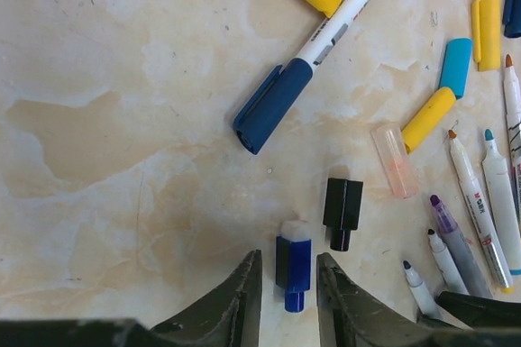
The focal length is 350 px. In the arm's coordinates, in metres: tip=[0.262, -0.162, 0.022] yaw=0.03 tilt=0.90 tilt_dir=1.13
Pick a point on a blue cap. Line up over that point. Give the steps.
Blue cap: at (254, 123)
Spot straight below the gripper: (290, 262)
Offset right in the picture ≈ -0.017 m
Offset up in the picture ≈ 0.056 m
Picture right, in the arm's axes = (cos(yaw), sin(yaw)) = (cos(0.03), sin(0.03)) = (1.000, 0.030)
Picture up, in the arm's axes = (-sin(yaw), cos(yaw)) = (-0.030, 1.000)
Move = offset right * picture right + offset up * picture up = -0.017 * (1.000, 0.030) + 0.056 * (-0.030, 1.000) = (-0.019, 0.055) m
Goal = tip + move = (0.262, -0.162) + (-0.019, 0.055) = (0.243, -0.107) m
Distance to move = sqrt((-0.019)^2 + 0.055^2) = 0.058 m
Already lined up (within 0.02 m)? 0.058 >= 0.02, so no
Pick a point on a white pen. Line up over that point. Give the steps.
White pen: at (515, 108)
Spot straight below the gripper: (290, 262)
Offset right in the picture ≈ 0.164 m
Offset up in the picture ≈ 0.080 m
Picture right, in the arm's axes = (cos(yaw), sin(yaw)) = (cos(0.03), sin(0.03)) = (1.000, 0.030)
Picture up, in the arm's axes = (-sin(yaw), cos(yaw)) = (-0.030, 1.000)
Move = offset right * picture right + offset up * picture up = 0.164 * (1.000, 0.030) + 0.080 * (-0.030, 1.000) = (0.162, 0.085) m
Goal = tip + move = (0.262, -0.162) + (0.162, 0.085) = (0.424, -0.077) m
Distance to move = sqrt(0.162^2 + 0.085^2) = 0.183 m
Already lined up (within 0.02 m)? 0.183 >= 0.02, so no
